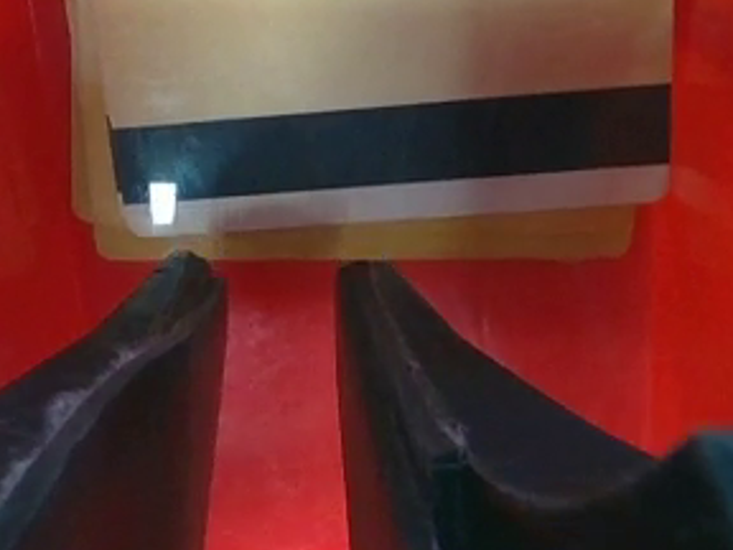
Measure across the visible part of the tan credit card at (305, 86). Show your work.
Real size ≈ 9.1 cm
Edge pixels: (77, 99), (669, 67)
Size in pixels = √((669 - 77)² + (99 - 67)²) = 593 px
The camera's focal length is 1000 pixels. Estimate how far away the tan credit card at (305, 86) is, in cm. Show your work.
Distance = focal length × real size / size in pixels = 1000 × 9.1 / 593 = 15.3 cm
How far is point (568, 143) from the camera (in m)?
0.15
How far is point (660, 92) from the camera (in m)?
0.15
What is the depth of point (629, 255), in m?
0.16
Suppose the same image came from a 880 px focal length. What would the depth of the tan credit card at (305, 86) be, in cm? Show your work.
Distance = focal length × real size / size in pixels = 880 × 9.1 / 593 = 13.5 cm
